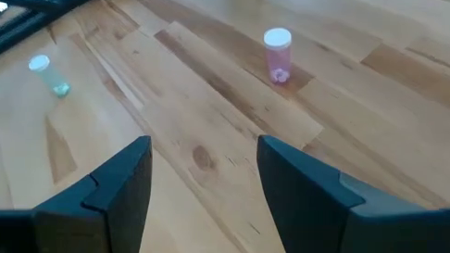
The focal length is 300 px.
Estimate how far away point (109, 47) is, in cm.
47.7
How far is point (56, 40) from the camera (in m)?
0.540
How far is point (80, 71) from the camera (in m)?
0.459
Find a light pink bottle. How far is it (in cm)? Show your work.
Pixel: (277, 36)
Endpoints: (267, 55), (290, 55)
Apparent size = 290 − 267 = 23 px
True size ≈ 2.3 cm
Depth = focal length × true size ÷ apparent size = 300 × 2.3 ÷ 23 = 30.0 cm
